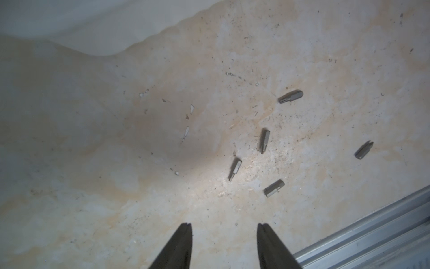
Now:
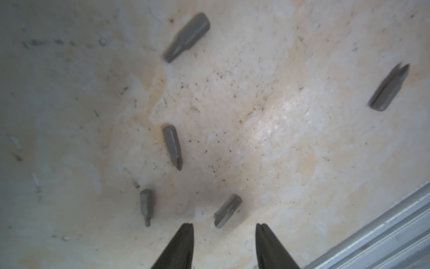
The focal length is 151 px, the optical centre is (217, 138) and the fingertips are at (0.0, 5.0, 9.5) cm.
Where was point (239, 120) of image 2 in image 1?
[297, 139]
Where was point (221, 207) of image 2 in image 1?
[270, 185]
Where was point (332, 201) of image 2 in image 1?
[327, 204]
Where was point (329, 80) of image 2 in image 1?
[340, 136]
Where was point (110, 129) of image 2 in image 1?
[238, 120]
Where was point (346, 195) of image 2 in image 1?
[335, 203]
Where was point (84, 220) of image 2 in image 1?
[195, 165]
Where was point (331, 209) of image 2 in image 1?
[326, 209]
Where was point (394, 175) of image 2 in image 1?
[361, 199]
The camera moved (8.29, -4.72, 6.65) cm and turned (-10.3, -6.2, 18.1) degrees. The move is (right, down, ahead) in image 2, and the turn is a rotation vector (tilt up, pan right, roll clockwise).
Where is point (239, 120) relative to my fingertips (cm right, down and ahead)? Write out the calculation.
Same point in image 1: (297, 139)
Lens distortion: small
Corrected for the turn = (297, 139) rotated by (10.3, 6.2, -18.1) degrees = (313, 81)
Shift in x = 313 - 239 = 74 px
Pixels from centre = 313 - 217 = 96 px
Depth = (focal length * move right - pixels from centre * move ahead) / shift = (151 * 8.29 - 96 * 6.65) / 74 = (1251.79 - 638.4) / 74 = 613.39 / 74 = 8.3 cm
Right of the camera = (x - centre x) * depth / focal length = (239 - 217) * 8.3 / 151 = 1.2 cm
Down from the camera = (y - centre y) * depth / focal length = (120 - 138) * 8.3 / 151 = -1.0 cm
From the fingertips = (right, down, depth) - fingertips = (1.2, -1.0, 8.3) - (0.0, 5.0, 9.5) = (1.2, -6.0, -1.2) cm
Between the fingers? no
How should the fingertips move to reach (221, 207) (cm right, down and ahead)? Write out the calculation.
Same point in image 1: (270, 185)
Lens distortion: small
Corrected for the turn = (270, 185) rotated by (10.3, 6.2, -18.1) degrees = (295, 137)
Shift in x = 295 - 221 = 74 px
Pixels from centre = 295 - 217 = 78 px
Depth = (focal length * move right - pixels from centre * move ahead) / shift = (151 * 8.29 - 78 * 6.65) / 74 = (1251.79 - 518.7) / 74 = 733.09 / 74 = 9.9 cm
Right of the camera ~ 0.2 cm
Down from the camera ~ 4.2 cm
From the fingertips = (right, down, depth) - fingertips = (0.2, 4.2, 9.9) - (0.0, 5.0, 9.5) = (0.2, -0.8, 0.4) cm
Between the fingers? maybe
